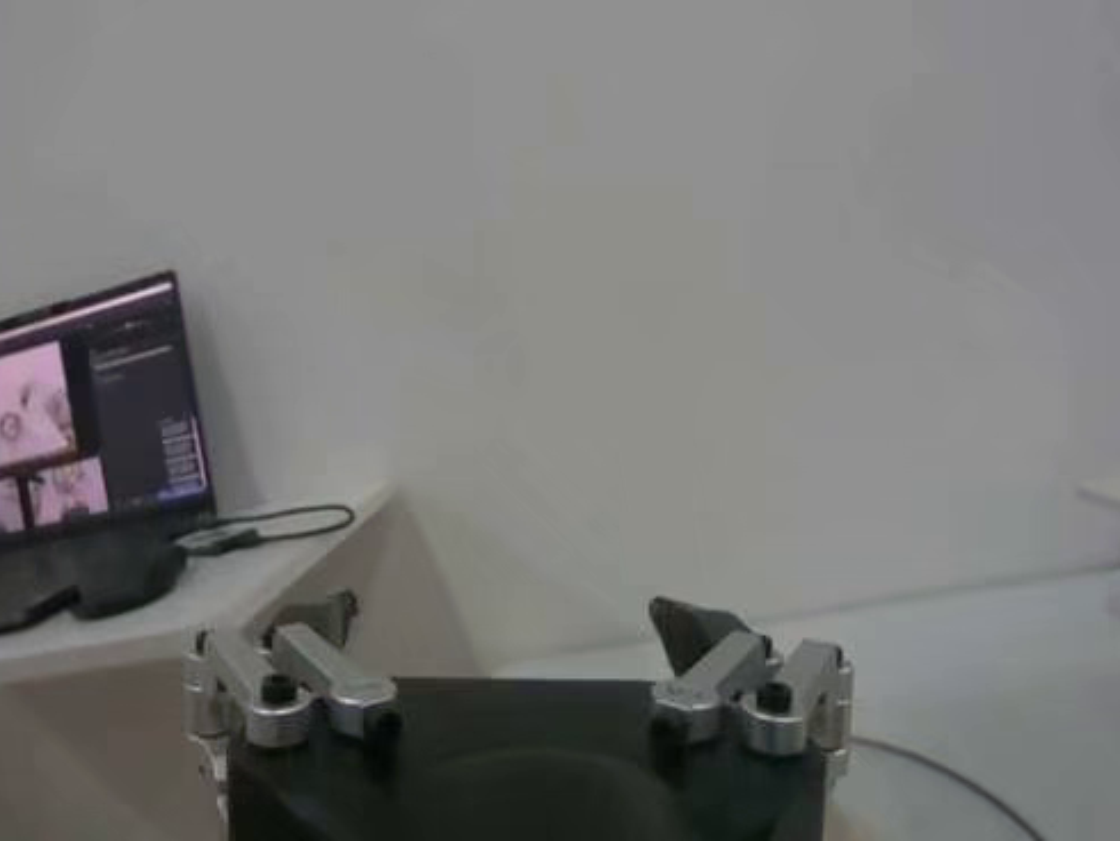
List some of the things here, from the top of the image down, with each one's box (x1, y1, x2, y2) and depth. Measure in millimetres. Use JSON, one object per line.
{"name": "black cable", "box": [178, 503, 357, 558], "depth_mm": 620}
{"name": "black computer mouse", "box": [71, 542, 187, 619], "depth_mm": 502}

